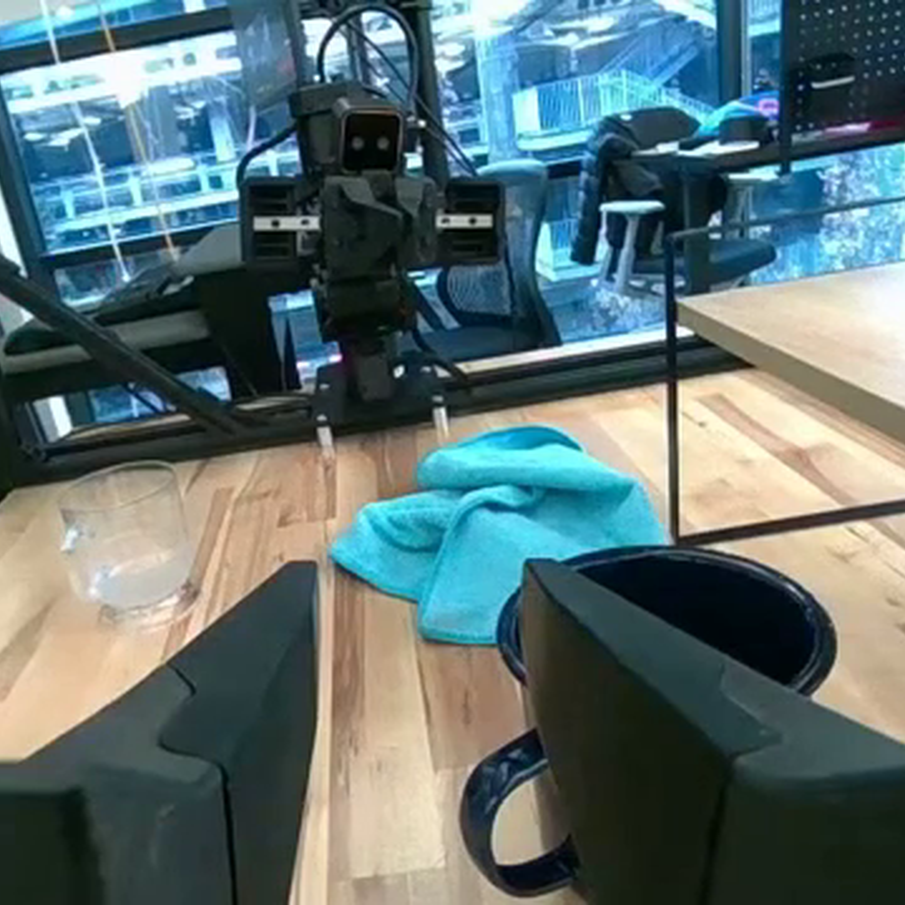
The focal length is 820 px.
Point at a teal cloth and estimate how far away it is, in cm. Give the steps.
Position in the image: (519, 501)
Edges: (387, 590), (602, 465)
Span in pixels = sqrt((602 - 387)^2 + (590 - 465)^2) = 249 px
True span ≈ 15.7 cm
Depth = focal length * true span / span in pixels = 820 * 15.7 / 249 = 51.7 cm
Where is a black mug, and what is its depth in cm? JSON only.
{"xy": [725, 599], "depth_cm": 29.3}
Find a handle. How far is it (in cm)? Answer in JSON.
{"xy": [501, 775], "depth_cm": 24.6}
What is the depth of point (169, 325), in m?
1.162
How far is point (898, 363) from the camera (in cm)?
29.1
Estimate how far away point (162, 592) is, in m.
0.512
